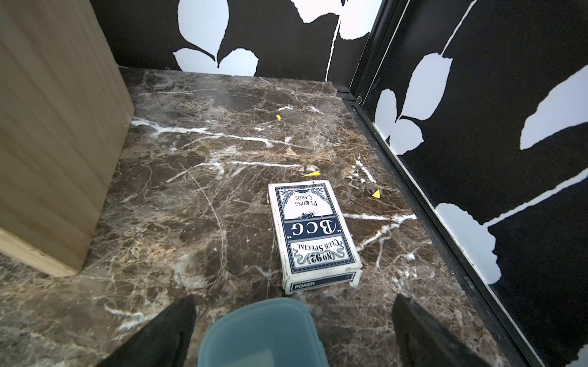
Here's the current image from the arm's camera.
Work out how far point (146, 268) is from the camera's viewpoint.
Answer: 15.9 centimeters
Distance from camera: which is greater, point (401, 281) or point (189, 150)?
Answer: Point (189, 150)
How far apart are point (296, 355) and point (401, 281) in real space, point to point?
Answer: 11.4 centimeters
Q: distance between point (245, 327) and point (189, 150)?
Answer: 18.6 centimeters
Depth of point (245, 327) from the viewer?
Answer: 13.6 centimeters
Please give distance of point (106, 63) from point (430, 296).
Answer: 37.0 centimeters
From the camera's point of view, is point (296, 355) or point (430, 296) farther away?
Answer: Point (430, 296)
